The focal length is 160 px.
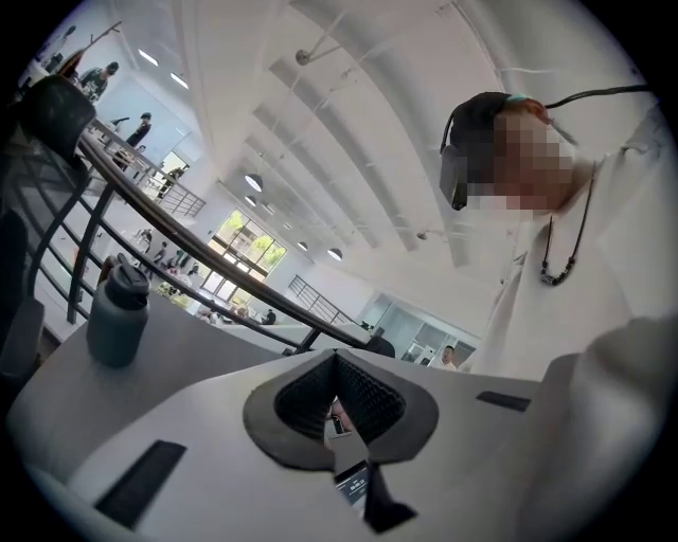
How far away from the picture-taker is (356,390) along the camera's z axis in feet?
0.263

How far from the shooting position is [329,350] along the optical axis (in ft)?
0.325

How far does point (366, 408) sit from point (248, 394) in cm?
6.3

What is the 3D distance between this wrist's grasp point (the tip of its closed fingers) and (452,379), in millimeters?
70

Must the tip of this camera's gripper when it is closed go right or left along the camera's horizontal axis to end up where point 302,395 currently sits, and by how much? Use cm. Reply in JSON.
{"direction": "left", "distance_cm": 2.7}

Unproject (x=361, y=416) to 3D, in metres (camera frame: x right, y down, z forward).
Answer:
(0.014, 0.087, 0.075)

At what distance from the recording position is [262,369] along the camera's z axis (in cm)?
7.1

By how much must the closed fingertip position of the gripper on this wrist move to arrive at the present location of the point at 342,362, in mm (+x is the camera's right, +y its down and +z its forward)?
(-6, 5, -17)

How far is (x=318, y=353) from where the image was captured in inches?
3.82

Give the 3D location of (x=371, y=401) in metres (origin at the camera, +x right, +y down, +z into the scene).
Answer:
(0.017, 0.070, 0.070)

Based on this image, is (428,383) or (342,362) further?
(342,362)

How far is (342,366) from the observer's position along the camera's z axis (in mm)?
93

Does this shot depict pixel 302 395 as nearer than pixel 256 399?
No

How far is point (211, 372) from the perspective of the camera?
1.061 ft

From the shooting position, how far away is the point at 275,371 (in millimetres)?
72

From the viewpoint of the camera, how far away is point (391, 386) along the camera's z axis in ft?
0.198

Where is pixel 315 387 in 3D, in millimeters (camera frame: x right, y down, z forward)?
(-14, 68, 79)

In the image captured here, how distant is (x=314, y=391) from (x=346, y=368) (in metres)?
0.023

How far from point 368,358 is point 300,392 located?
0.147ft

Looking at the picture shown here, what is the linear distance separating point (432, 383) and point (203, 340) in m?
0.622

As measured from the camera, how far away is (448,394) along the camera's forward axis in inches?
1.92

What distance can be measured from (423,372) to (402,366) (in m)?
0.012
